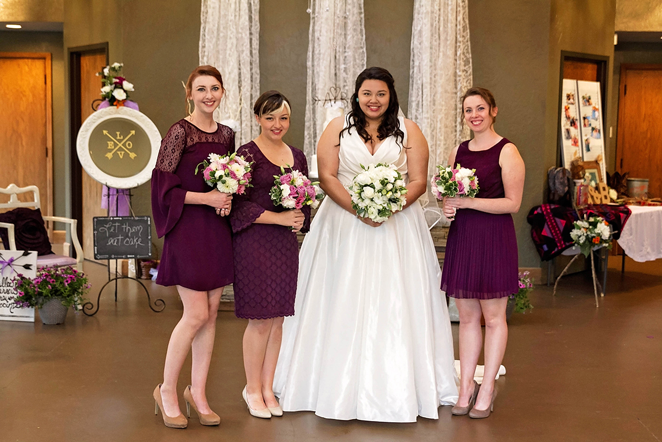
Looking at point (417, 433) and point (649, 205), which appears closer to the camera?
point (417, 433)

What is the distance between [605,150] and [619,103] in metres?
1.72

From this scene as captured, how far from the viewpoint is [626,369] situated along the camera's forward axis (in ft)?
13.7

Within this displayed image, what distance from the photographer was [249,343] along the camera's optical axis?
3152mm

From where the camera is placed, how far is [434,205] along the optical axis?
21.4ft

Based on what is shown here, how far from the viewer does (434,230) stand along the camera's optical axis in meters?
6.17

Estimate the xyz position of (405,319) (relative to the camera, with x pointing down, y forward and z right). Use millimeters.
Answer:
(479, 3256, 364)

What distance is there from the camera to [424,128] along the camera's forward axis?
634 cm

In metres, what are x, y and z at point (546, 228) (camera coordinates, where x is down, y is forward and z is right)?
(0.07, 6.69, 2.15)

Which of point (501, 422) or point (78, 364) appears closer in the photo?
point (501, 422)

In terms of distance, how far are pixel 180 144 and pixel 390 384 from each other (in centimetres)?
148

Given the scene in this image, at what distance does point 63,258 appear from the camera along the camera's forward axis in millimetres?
5355

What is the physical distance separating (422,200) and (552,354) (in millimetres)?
2126

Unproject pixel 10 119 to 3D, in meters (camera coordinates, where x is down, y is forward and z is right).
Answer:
(-1.43, 9.40, -4.51)

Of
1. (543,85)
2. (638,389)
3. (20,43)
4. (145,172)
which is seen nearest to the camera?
(638,389)

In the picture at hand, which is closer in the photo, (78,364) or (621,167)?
(78,364)

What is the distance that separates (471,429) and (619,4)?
285 inches

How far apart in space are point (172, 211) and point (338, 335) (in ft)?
3.34

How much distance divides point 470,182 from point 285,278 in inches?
38.3

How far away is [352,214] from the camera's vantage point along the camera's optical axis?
3.34 metres

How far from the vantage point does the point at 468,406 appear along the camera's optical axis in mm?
3340

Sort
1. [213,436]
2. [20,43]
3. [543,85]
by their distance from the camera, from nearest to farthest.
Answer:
[213,436]
[543,85]
[20,43]

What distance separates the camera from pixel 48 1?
8562 mm
